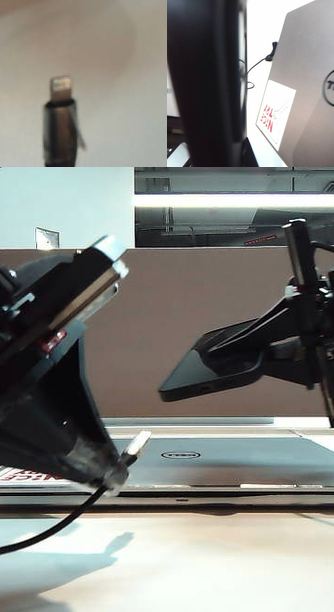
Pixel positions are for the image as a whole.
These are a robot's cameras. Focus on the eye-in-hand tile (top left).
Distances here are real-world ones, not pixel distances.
Find the distance between the spot at pixel x=93, y=156 and the spot at pixel x=21, y=135. Answer in a sentence.
I get 38mm.
Depth estimate for the spot at pixel x=21, y=135, please. Answer in a sentence.
That's 146mm.
How far is the spot at pixel x=155, y=114 away from the spot at pixel x=36, y=87? Answer in a sentence.
That's roughly 70mm.
Between the spot at pixel x=12, y=84 and the spot at pixel x=144, y=163, what's closest to the camera? Tell me briefly.
Going with the spot at pixel x=12, y=84.
How far from the camera would you say the spot at pixel x=36, y=87 is? Tell me briefly.
Roughly 152mm.
How far away does the spot at pixel x=155, y=114 sit from the point where this was shot? Tell me briefly.
180mm from the camera.
Depth of the spot at pixel x=48, y=19 from the viewer? Tell me briefly.
Around 160mm.
Tell me how far into the scene the spot at pixel x=93, y=156 sits, measured from the camera. Answer in a sentence.
The depth is 160mm.
